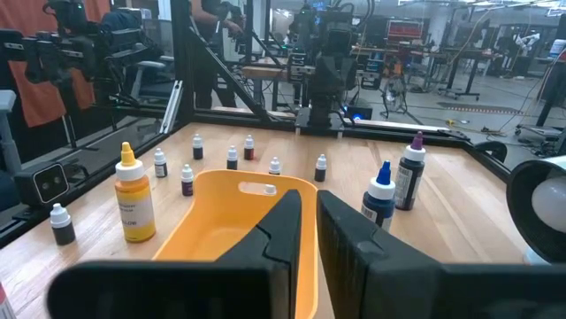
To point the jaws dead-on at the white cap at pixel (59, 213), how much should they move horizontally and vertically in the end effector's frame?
25.7 centimetres left, then 11.3 centimetres down.
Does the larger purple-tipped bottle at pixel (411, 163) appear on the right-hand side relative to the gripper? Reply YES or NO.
YES.
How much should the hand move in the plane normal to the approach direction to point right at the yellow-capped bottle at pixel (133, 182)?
17.2 centimetres left, then 7.8 centimetres down.
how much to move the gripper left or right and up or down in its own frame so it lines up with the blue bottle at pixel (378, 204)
9.2 centimetres right, then 9.9 centimetres down.
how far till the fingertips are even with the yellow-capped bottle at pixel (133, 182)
18.6 centimetres.
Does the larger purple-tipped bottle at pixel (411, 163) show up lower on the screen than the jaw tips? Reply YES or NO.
NO.
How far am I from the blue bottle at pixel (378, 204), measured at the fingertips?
22.2 centimetres.
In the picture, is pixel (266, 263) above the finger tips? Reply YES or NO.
NO.
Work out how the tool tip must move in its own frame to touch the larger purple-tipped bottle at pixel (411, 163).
17.5 centimetres right, then 9.6 centimetres down, then 28.8 centimetres forward.
